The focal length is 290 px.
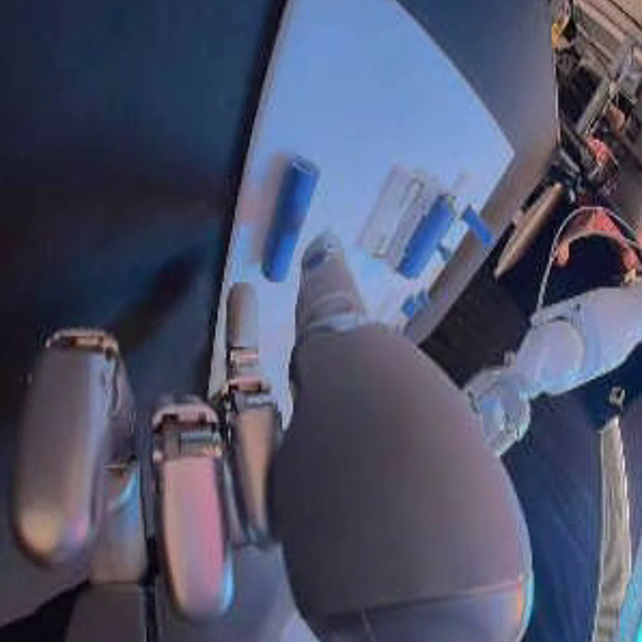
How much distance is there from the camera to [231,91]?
87 millimetres

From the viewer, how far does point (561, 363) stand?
34.0cm

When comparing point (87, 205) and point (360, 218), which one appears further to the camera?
point (360, 218)

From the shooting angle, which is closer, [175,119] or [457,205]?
[175,119]

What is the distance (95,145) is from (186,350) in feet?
0.339

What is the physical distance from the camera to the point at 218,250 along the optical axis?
5.06 inches

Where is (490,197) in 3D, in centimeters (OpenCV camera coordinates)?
(24.3, -14.8, 37.1)

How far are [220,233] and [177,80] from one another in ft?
0.193

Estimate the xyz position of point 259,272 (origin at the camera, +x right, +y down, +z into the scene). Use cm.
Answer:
(-3.2, -2.1, 15.2)

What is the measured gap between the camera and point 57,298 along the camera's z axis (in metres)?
0.079

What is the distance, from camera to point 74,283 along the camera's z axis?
82 millimetres

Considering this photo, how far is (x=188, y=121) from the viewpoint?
0.083m

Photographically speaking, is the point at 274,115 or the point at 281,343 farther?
the point at 281,343

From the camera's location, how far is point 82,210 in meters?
0.072

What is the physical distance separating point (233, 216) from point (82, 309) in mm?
71

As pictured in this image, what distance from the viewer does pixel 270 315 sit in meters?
0.186

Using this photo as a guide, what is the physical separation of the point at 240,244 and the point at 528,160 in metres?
0.530
